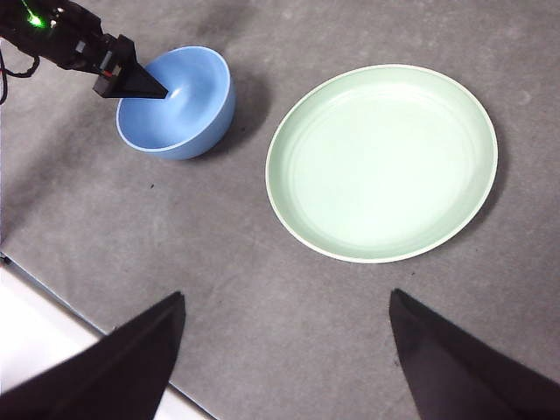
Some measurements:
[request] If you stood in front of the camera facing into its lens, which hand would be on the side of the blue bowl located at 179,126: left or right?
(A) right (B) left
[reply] A
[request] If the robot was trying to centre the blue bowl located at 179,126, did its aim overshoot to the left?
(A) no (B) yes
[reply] A
